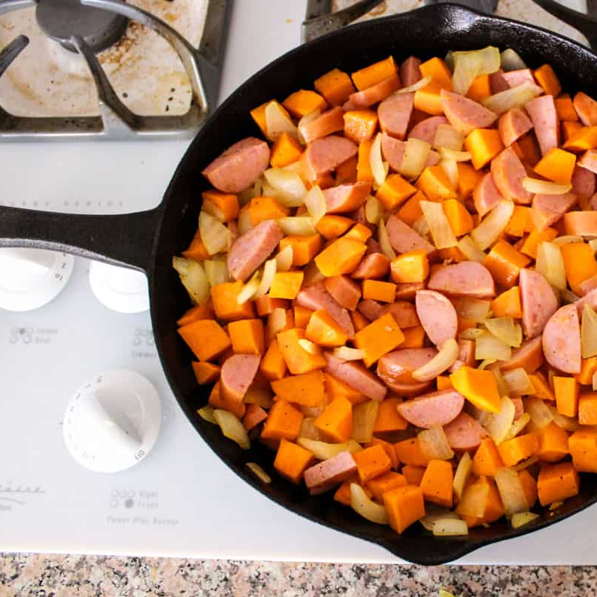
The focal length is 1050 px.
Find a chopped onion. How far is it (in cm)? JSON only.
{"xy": [328, 448], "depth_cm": 58.1}
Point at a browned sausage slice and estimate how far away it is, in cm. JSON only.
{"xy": [239, 166], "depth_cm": 62.3}
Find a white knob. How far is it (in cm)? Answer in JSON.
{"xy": [112, 422], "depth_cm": 58.0}
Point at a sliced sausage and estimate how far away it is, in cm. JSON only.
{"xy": [433, 408], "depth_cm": 58.2}
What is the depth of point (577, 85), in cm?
65.3
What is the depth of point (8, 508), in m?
0.610
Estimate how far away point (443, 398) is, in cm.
57.9
